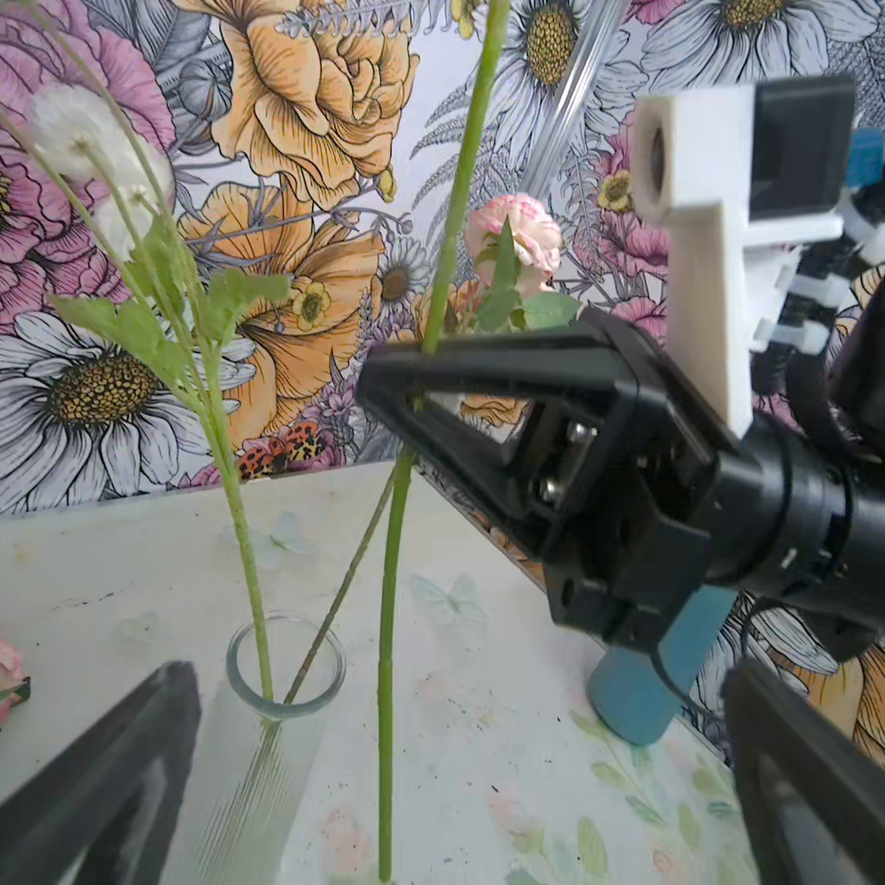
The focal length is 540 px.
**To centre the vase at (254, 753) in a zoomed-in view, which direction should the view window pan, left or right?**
left

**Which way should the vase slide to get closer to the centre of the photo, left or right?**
right

